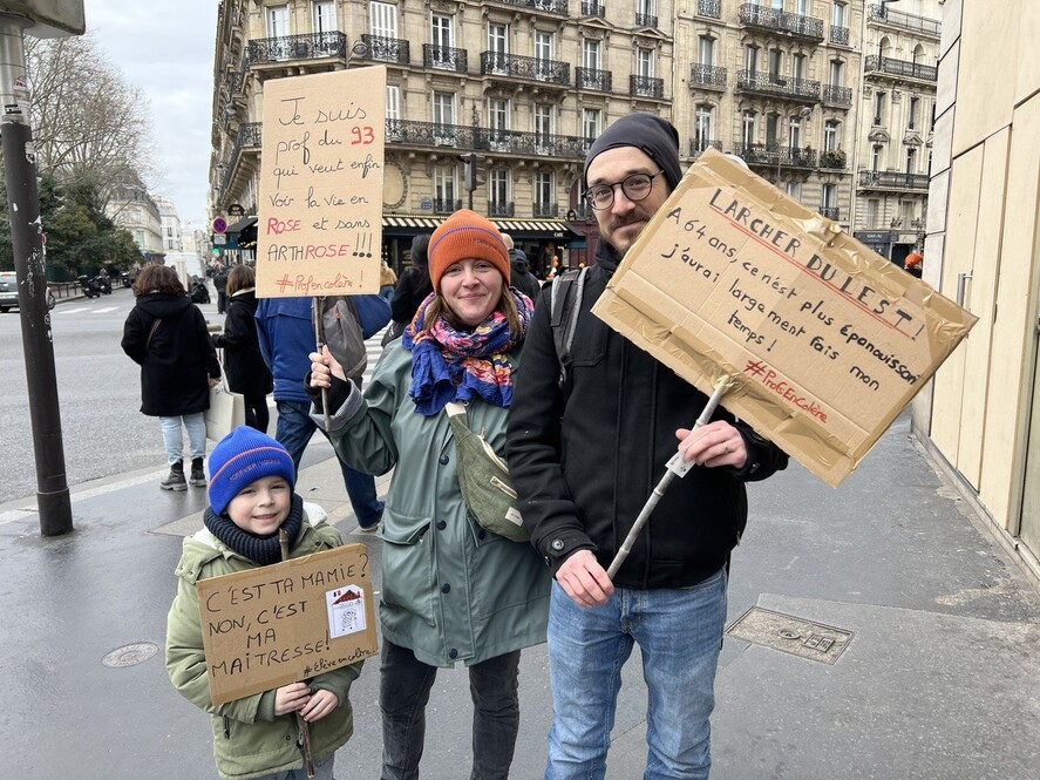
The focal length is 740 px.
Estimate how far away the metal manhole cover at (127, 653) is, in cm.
341.4
